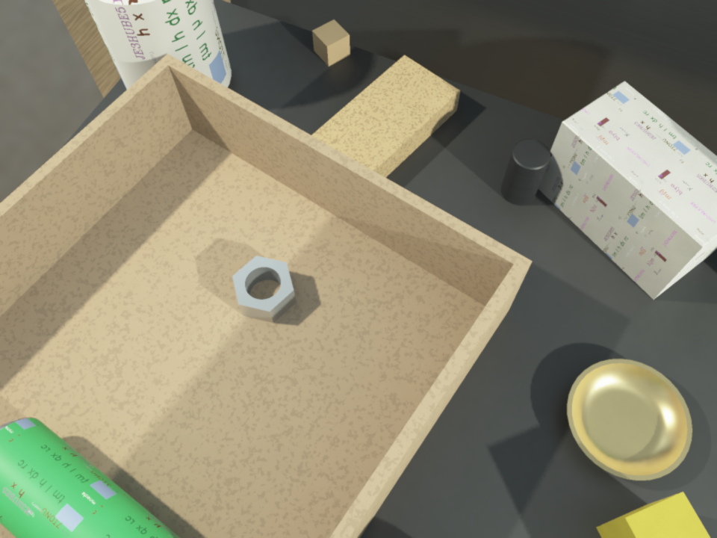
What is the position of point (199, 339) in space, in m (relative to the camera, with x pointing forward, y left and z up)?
(0.453, 0.111, -0.049)

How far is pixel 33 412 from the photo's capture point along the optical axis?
431 millimetres

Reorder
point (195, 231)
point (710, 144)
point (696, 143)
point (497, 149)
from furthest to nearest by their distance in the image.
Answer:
point (710, 144) → point (497, 149) → point (195, 231) → point (696, 143)

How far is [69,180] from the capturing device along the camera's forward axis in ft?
1.475

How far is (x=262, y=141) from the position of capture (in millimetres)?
475

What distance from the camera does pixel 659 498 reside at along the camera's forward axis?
1.325ft

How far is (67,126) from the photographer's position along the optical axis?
2.850 ft

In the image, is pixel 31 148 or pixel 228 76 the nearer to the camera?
pixel 228 76

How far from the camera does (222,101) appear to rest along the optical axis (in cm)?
46.5

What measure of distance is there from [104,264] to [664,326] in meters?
0.403

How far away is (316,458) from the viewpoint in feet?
1.361

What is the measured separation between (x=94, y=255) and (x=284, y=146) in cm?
16.5

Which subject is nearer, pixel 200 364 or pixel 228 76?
pixel 200 364

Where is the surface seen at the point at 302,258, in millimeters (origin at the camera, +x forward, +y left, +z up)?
(481, 41, 8)

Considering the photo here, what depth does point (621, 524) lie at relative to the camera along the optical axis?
0.360 metres

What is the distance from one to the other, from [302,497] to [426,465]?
80mm

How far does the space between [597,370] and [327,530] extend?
200mm
